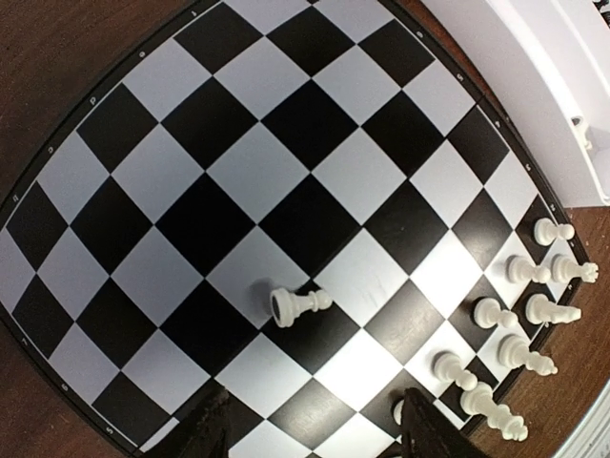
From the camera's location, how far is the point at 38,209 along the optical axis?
11.4cm

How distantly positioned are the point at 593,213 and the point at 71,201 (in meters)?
0.340

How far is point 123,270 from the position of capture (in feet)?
0.401

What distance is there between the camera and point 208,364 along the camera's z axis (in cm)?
12.9

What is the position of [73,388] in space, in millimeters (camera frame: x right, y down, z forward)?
(-120, 76, 118)

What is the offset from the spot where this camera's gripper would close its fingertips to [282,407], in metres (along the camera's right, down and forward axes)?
(-0.015, 0.026, 0.041)

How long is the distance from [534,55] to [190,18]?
0.754 feet

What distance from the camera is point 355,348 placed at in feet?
0.456

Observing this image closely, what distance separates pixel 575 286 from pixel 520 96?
5.07 inches

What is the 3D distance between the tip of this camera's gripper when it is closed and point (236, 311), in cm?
5.5

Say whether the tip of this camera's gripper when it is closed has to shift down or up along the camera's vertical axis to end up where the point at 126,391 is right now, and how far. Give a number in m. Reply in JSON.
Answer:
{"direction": "down", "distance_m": 0.020}

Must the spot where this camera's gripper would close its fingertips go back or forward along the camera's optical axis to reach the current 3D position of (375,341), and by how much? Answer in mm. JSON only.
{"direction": "forward", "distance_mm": 47}

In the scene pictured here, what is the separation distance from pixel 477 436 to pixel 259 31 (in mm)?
275

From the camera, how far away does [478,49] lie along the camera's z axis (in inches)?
5.99

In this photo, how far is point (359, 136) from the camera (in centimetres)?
13.8

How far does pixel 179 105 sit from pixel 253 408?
0.141m

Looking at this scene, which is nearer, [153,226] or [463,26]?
[153,226]

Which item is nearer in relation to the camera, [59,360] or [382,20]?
[59,360]

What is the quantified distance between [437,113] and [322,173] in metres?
0.068

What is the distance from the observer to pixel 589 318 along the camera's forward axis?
0.189m

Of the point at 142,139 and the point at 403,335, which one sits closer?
the point at 142,139

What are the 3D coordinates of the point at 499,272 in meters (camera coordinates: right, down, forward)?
(0.100, 0.018, 0.151)

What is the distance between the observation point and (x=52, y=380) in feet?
0.380

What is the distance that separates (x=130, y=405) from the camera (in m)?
0.123

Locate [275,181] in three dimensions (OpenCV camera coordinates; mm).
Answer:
(-16, -24, 132)
